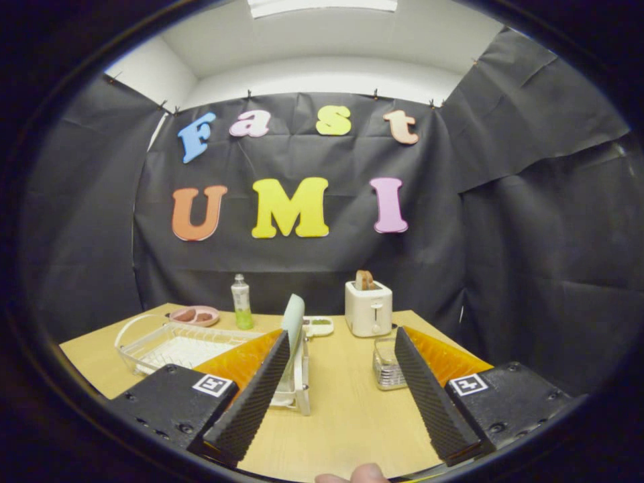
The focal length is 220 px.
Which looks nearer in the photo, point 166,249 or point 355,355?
point 355,355

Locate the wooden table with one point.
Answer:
(342, 402)

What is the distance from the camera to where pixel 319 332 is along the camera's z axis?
2.007ft

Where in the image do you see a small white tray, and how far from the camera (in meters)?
(318, 326), 0.665 meters

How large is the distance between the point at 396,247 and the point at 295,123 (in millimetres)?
865

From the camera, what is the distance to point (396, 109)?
0.96 meters

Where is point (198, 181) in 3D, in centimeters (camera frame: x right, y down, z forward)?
(-61.6, -33.8, 89.7)

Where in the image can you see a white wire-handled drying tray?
[174,349]

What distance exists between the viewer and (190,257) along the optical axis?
871 millimetres

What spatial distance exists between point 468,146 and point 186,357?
4.633 ft

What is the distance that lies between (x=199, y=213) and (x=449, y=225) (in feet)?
3.88

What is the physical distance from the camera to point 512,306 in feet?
1.77

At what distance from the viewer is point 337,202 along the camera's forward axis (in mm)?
932

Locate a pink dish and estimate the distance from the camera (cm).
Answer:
(195,315), 69.5 cm

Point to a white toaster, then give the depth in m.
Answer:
(368, 306), 0.581 m

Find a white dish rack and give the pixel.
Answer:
(301, 382)

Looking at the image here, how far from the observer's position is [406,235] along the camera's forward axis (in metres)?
0.94

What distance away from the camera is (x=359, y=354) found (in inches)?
18.09

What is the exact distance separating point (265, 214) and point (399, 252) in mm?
625

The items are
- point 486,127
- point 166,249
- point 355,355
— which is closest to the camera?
point 355,355

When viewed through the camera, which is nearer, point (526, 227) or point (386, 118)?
point (526, 227)

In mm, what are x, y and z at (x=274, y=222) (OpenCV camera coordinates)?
(-208, -94, 915)

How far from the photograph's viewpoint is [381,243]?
92.6 centimetres
